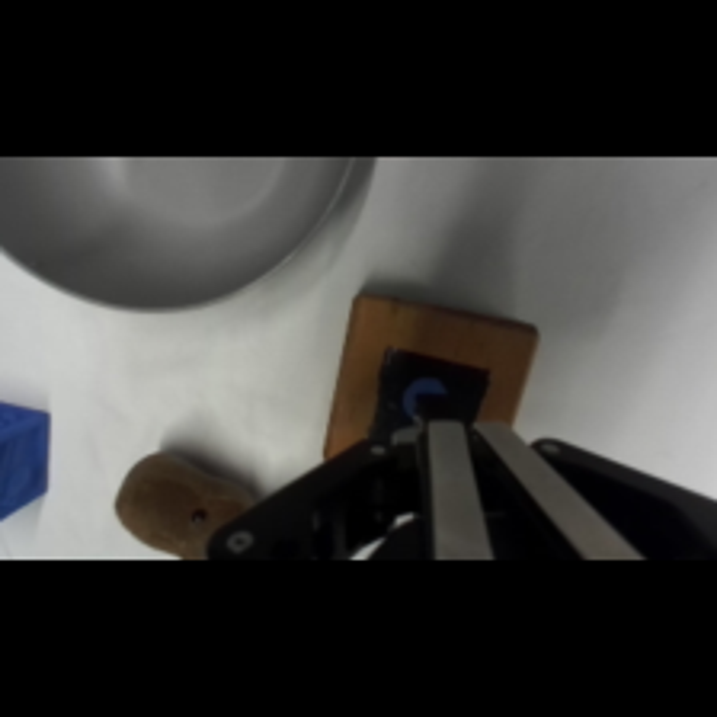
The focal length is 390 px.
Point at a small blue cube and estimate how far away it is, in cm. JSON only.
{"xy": [24, 433], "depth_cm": 22.4}
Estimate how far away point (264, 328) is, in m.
0.220
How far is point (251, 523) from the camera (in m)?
0.085
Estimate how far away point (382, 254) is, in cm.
20.8
